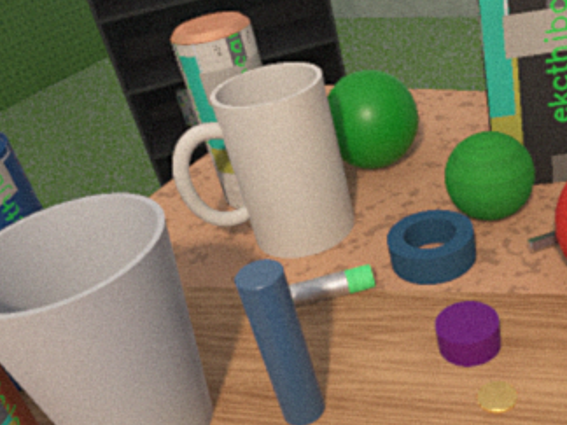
Operator: For this image, determine the depth of the ball at pixel 373,118. Answer in a sentence.
Robot: The distance from the camera to the ball at pixel 373,118 is 0.488 m.
Operator: Give me the range from the camera to the mug at pixel 275,160. Answer in a sentence.
Robot: From the viewpoint of this photo, the mug at pixel 275,160 is 0.422 m away.
Operator: Is the cylinder at pixel 280,340 nearer to the point the photo was taken from than point 282,81? Answer yes or no.
Robot: yes
Operator: Which is farther out, point 18,366 or point 338,181? Answer in a sentence.
Robot: For point 18,366 versus point 338,181, the deeper object is point 338,181.
Operator: Is point 249,14 or point 53,357 the nearer one? Answer in a sentence.
Robot: In the depth comparison of point 249,14 and point 53,357, the closer one is point 53,357.
Operator: From this vantage point, how far off is point 429,310? Answer in a sentence.
Robot: Seen from the camera, point 429,310 lies at a depth of 0.379 m.
Operator: How far is the mug at pixel 275,160 to the cylinder at pixel 280,340? Answer in a sentence.
Robot: A string stretched from the mug at pixel 275,160 to the cylinder at pixel 280,340 would measure 0.146 m.
